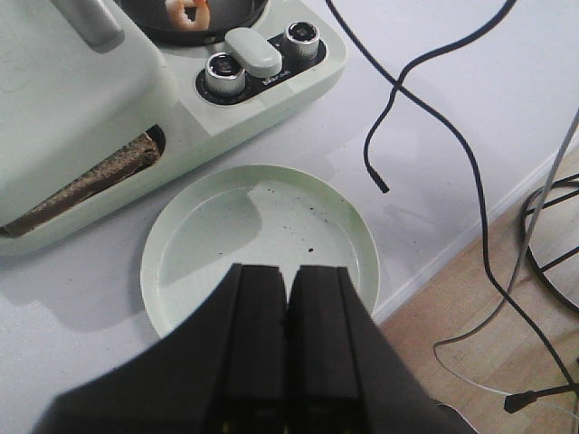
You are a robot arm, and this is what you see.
Q: Check whether the distance from the camera to the empty green plate located at 262,249 exceeds 90 centimetres.
A: no
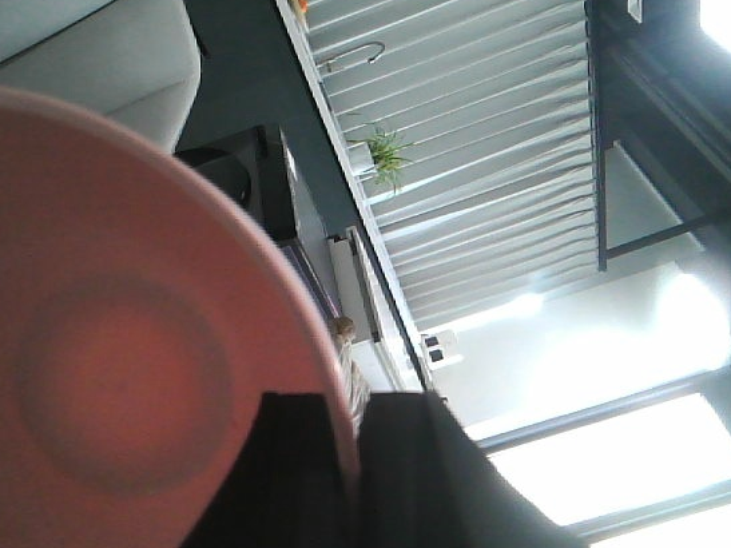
Q: Check whether the distance from the camera to the pink plate located at 102,361 exceeds 30 centimetres.
A: no
